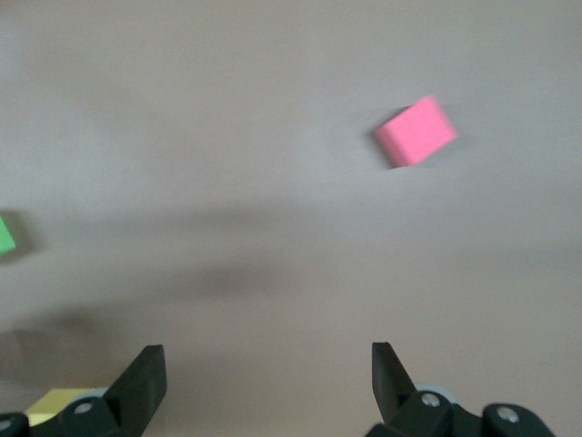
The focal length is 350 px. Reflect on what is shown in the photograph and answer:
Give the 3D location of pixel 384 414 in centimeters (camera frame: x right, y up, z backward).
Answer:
(3.4, -7.2, -12.9)

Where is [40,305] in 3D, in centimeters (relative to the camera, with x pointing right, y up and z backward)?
(-37.2, -12.6, -51.3)

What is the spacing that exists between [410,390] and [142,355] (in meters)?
0.10

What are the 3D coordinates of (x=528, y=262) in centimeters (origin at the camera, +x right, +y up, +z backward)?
(32.9, -6.0, -48.7)

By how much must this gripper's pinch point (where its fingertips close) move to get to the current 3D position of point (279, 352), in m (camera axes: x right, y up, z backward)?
(-0.009, -0.133, -0.347)

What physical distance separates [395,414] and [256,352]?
43.1cm

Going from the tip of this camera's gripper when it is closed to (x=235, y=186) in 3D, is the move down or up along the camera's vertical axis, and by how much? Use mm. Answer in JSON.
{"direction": "up", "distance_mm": 106}

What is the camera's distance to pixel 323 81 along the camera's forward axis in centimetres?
46.9

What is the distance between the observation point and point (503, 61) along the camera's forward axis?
46.0cm

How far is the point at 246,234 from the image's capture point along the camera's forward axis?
494 millimetres

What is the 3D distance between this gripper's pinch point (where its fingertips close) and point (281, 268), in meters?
0.33

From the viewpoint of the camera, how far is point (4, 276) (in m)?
0.51

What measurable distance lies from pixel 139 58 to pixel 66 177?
7.65 inches

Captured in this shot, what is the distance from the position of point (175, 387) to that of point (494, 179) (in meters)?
0.55

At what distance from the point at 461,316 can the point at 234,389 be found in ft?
1.14

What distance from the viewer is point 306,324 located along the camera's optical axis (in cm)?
50.5

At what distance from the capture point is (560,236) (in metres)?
0.48

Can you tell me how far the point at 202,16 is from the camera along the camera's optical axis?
1.523ft

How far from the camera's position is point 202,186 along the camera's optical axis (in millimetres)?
489

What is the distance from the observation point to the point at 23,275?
0.51 meters

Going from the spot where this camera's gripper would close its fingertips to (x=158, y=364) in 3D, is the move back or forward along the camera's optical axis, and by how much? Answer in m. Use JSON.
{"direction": "back", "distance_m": 0.022}

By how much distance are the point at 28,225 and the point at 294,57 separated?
0.44 metres
